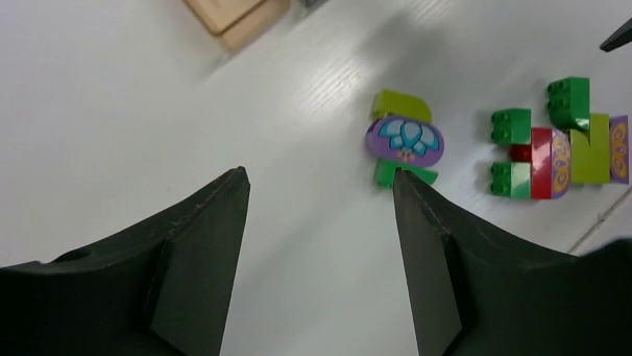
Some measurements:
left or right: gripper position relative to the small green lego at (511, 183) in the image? left
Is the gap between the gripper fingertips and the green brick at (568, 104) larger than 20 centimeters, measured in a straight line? yes
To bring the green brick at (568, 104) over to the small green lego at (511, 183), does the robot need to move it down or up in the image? down
